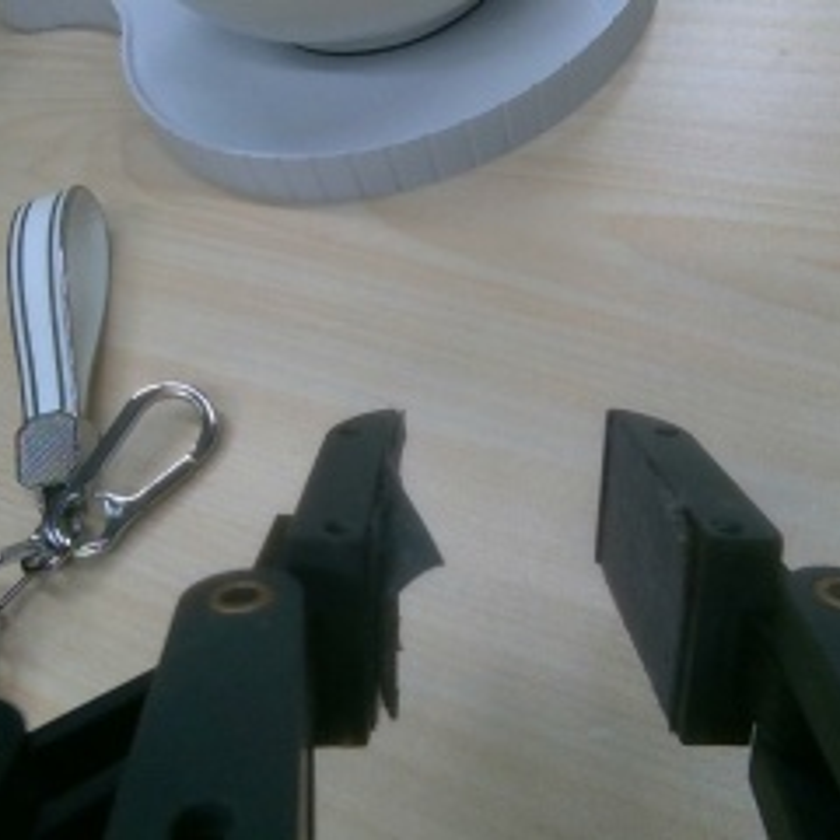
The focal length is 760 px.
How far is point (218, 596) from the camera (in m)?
0.070
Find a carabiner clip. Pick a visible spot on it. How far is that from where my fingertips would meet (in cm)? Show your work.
Where the fingertips would meet: pixel (492, 463), depth ~ 11.2 cm
Carabiner clip: pixel (82, 533), depth ~ 16.9 cm
Ahead = object depth - fingertip depth = 16.9 - 11.2 = 5.7 cm
Right of the fingertips ~ -8.7 cm
Down from the fingertips ~ 1.9 cm
Distance = sqrt(ahead**2 + right**2 + down**2) = sqrt(5.7**2 + (-8.7)**2 + 1.9**2) = 10.6 cm
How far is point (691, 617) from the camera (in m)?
0.074
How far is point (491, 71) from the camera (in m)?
0.195
